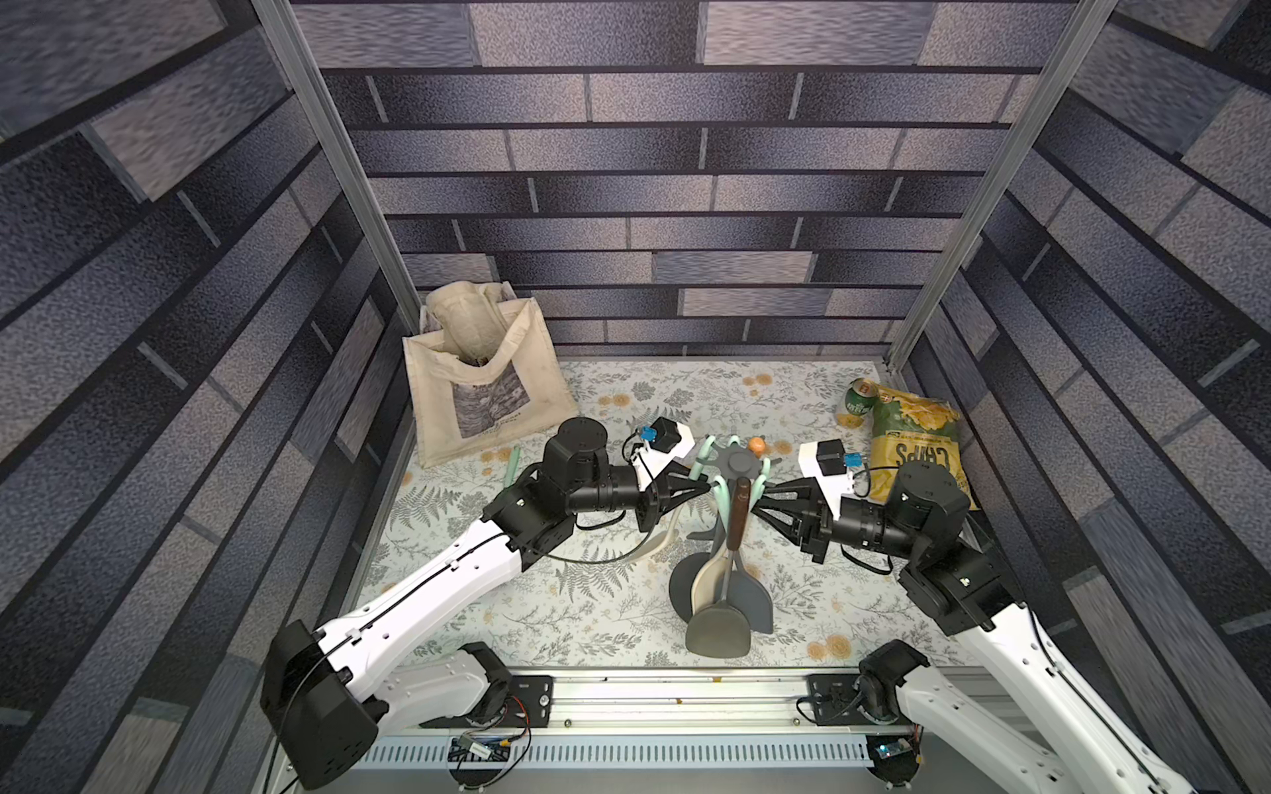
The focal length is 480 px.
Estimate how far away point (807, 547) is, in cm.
58.2
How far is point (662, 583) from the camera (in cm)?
87.6
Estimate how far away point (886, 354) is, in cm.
127.1
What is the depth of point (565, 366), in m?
1.223
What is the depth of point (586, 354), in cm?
127.3
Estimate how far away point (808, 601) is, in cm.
85.5
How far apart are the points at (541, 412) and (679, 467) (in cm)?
53.3
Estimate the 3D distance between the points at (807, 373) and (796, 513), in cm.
71.3
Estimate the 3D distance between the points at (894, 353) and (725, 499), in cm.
90.6
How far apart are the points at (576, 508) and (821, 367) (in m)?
0.865
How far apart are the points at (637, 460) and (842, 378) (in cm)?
78.4
